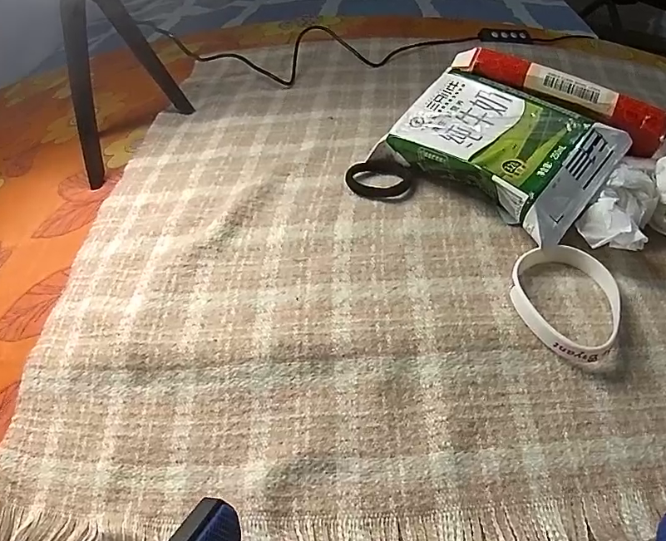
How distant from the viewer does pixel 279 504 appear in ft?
0.624

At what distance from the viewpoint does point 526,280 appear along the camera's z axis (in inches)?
10.18

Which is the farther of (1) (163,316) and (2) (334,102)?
(2) (334,102)

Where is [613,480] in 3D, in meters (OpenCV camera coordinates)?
(0.116, 0.087, 0.178)

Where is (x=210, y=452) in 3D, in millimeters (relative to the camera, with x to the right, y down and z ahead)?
(-56, 76, 210)

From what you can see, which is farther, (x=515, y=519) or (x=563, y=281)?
(x=563, y=281)

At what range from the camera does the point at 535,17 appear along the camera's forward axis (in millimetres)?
693

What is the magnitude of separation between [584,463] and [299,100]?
357mm

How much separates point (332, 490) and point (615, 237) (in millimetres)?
197

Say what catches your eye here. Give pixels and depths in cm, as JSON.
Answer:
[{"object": "white wristband", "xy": [567, 316], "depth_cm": 23.9}, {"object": "plaid cloth", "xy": [293, 336], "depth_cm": 24.5}, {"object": "green milk carton", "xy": [492, 141], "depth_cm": 28.6}, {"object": "red tube-shaped package", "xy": [567, 91], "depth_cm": 29.0}]

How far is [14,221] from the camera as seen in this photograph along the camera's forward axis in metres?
0.382

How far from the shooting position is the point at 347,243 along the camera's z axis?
0.291 metres

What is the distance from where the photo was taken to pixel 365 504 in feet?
0.614

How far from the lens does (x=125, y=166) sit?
15.77 inches

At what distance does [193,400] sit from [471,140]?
0.686 feet

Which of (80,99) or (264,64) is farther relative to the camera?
(264,64)

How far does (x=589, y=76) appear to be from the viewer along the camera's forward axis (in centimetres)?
46.1

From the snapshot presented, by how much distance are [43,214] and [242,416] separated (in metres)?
0.279
